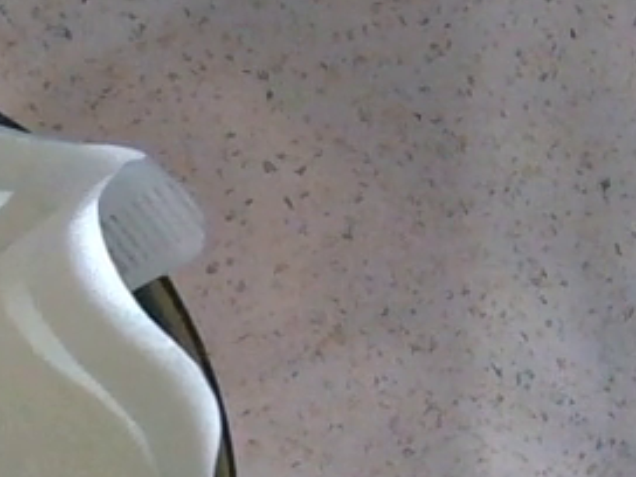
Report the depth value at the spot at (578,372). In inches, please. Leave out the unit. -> 12.2
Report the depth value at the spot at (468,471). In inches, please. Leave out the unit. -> 11.7
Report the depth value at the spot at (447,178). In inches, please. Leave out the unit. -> 11.5
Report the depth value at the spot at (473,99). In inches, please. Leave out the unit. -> 11.6
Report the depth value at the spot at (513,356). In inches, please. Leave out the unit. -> 11.9
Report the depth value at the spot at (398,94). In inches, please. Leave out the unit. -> 11.3
